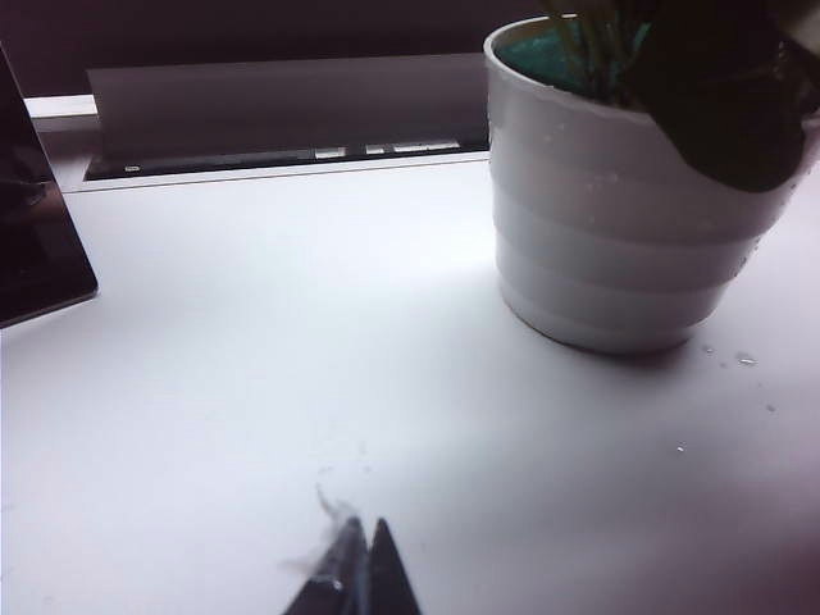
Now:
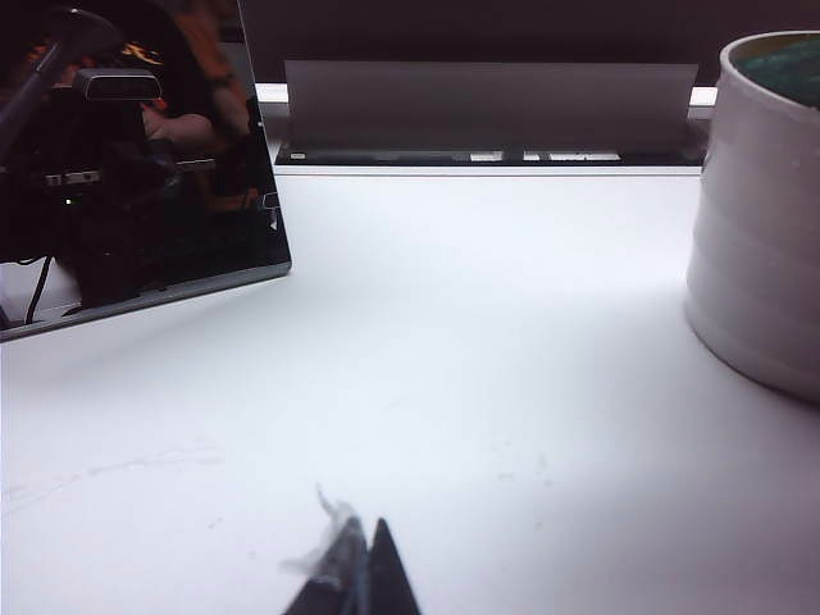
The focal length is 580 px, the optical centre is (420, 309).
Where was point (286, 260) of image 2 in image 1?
[90, 282]
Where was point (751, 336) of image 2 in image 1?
[548, 303]
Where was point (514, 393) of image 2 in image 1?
[336, 389]
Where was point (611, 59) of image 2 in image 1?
[428, 53]
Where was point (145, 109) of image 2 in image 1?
out of view
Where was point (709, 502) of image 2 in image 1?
[517, 463]
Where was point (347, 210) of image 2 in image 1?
[164, 222]
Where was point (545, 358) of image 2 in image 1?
[368, 349]
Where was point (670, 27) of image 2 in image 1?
[478, 19]
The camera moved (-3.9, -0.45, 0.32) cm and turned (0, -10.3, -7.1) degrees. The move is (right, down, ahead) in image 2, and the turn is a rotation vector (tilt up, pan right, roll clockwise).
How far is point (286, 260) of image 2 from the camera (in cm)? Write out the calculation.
In image 1: (90, 282)
Lens distortion: small
Corrected for the turn = (90, 282) rotated by (0, 10.3, 7.1) degrees = (221, 253)
Parallax in x = 221 − 286 = -65 px
Pixels from centre = 221 − 420 = -199 px
Depth = (focal length × move right − pixels from centre × move ahead) / parallax = (580 × (-3.9) − (-199) × 0.32) / (-65) = (-2262 − (-63.68)) / (-65) = -2198.32 / (-65) = 33.8 cm
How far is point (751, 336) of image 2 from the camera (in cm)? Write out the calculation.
In image 1: (548, 303)
Lens distortion: small
Corrected for the turn = (548, 303) rotated by (0, 10.3, 7.1) degrees = (663, 326)
Parallax in x = 663 − 751 = -88 px
Pixels from centre = 663 − 420 = 243 px
Depth = (focal length × move right − pixels from centre × move ahead) / parallax = (580 × (-3.9) − 243 × 0.32) / (-88) = (-2262 − 77.76) / (-88) = -2339.76 / (-88) = 26.6 cm
